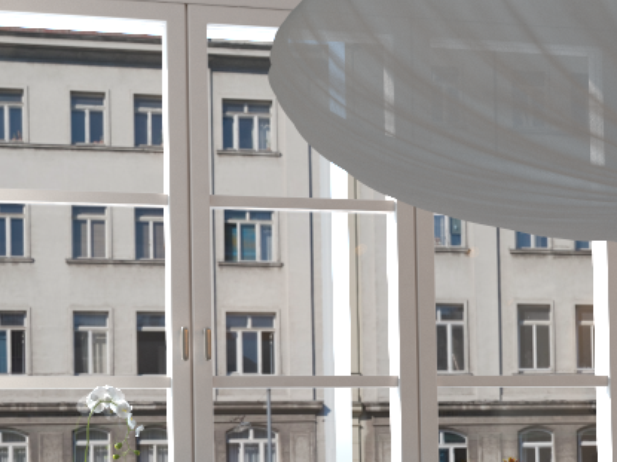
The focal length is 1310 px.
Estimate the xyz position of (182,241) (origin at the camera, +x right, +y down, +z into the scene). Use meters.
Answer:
(-0.37, 0.03, 3.84)

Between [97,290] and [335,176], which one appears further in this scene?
[97,290]

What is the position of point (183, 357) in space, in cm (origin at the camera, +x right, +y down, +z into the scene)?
(-36, 36, 373)

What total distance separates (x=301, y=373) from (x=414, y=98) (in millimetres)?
56601

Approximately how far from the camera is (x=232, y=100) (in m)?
60.0

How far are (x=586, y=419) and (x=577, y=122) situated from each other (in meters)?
52.4

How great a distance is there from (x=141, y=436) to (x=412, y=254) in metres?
55.5

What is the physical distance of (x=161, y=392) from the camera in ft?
192

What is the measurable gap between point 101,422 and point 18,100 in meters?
15.1

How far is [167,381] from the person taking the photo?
3768 millimetres

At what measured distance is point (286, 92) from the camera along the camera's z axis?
1.68 meters

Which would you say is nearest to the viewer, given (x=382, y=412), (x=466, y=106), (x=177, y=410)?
(x=466, y=106)

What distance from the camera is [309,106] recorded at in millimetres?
1620

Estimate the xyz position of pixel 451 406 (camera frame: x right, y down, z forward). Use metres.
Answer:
(5.88, 7.20, 53.80)

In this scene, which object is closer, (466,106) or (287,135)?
(466,106)

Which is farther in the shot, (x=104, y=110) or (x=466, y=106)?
(x=104, y=110)

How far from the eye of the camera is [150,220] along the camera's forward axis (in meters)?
59.9

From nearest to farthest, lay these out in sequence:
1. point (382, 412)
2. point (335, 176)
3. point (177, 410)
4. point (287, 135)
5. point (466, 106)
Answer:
point (466, 106)
point (177, 410)
point (335, 176)
point (382, 412)
point (287, 135)

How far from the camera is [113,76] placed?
60767mm

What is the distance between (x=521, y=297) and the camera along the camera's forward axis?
5390 cm

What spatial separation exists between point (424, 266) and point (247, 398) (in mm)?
54471

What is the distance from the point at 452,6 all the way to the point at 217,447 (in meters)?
57.3

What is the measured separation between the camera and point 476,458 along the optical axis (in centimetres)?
5305
